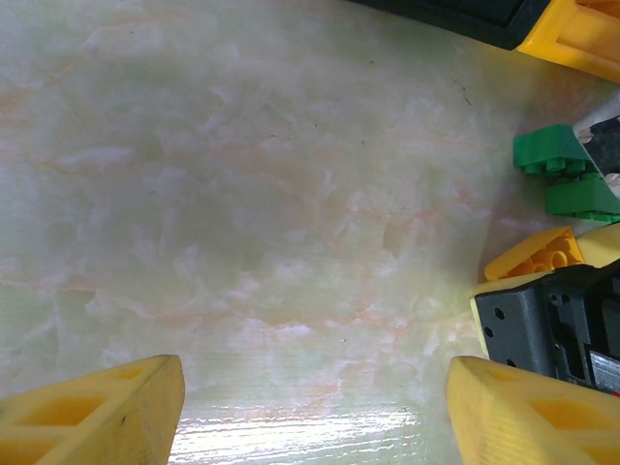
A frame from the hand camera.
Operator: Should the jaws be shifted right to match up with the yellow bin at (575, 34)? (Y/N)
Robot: Y
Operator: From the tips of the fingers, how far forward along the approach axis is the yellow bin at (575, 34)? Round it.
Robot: 0.17 metres
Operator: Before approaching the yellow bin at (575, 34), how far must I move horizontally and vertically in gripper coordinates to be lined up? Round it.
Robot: 0.14 metres to the right, 0.07 metres up
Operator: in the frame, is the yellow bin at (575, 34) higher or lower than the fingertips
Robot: higher
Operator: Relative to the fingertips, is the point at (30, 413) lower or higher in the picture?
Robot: lower
